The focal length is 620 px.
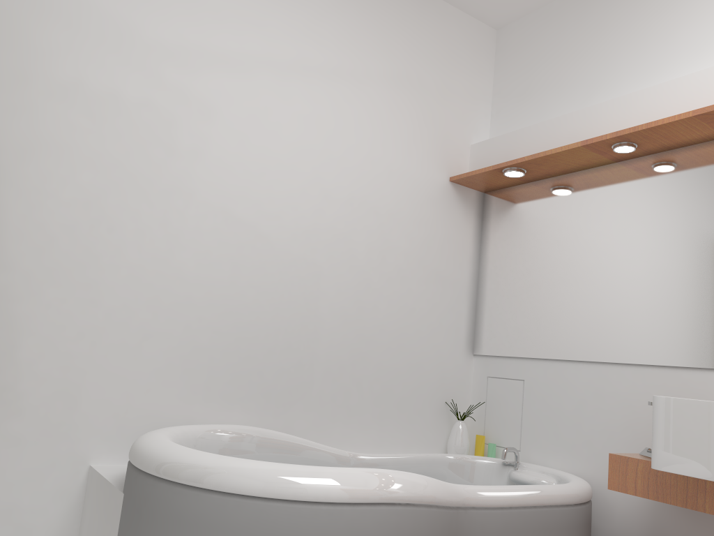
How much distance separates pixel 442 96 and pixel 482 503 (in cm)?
210

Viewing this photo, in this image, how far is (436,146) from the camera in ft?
10.6

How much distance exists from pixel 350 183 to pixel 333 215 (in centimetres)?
19

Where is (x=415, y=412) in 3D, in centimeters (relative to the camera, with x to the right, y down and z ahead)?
(28, 71, 301)

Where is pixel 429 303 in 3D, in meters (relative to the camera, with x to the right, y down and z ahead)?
(0.36, 0.18, 3.12)

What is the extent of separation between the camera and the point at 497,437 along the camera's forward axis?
3.05m

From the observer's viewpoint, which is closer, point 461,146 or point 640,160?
point 640,160

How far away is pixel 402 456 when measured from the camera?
2652 mm

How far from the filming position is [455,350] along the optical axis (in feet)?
10.5

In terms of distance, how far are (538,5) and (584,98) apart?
2.22 feet

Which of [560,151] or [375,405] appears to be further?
[375,405]

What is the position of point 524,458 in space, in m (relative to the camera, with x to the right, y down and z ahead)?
(0.79, 0.89, 2.90)

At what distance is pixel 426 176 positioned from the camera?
3167 millimetres

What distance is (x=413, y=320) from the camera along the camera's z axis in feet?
10.0

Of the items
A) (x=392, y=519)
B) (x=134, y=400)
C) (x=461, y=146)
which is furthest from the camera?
(x=461, y=146)

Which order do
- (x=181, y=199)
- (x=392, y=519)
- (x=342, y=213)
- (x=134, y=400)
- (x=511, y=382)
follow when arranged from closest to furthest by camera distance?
1. (x=392, y=519)
2. (x=134, y=400)
3. (x=181, y=199)
4. (x=342, y=213)
5. (x=511, y=382)

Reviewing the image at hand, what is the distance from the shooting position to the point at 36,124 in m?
2.14

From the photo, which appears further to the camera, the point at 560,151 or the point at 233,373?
the point at 560,151

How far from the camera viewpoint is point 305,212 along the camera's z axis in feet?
8.99

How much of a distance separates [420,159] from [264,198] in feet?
3.04

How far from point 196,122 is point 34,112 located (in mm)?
582

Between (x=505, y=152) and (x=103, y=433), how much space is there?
2242mm

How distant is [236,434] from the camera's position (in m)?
2.33
